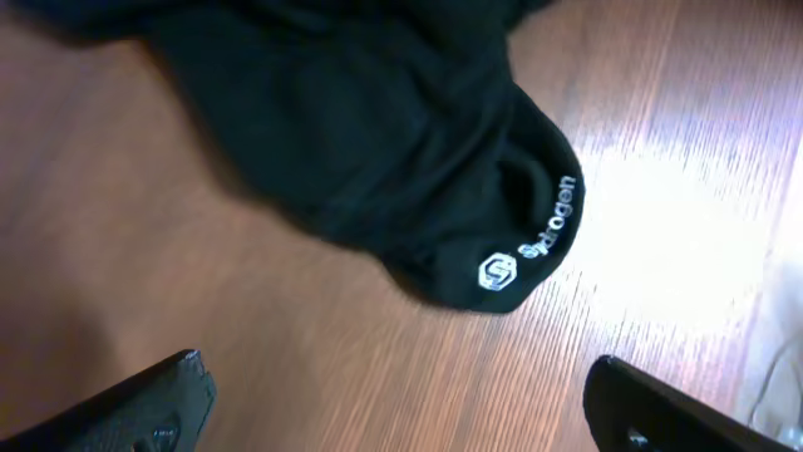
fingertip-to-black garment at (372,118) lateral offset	0.6 inches to the left.
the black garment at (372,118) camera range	8.3 inches.
